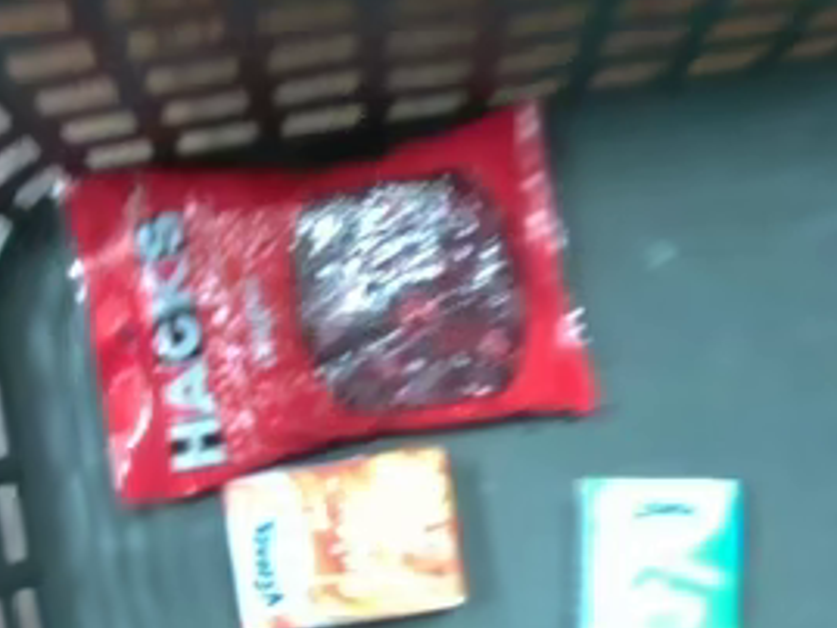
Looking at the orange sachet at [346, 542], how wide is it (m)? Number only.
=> 0.054
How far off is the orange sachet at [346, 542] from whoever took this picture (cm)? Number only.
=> 34.1
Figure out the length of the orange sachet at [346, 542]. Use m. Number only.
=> 0.076
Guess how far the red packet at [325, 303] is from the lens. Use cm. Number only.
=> 33.5
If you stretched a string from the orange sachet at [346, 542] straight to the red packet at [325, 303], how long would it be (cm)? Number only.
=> 8.0
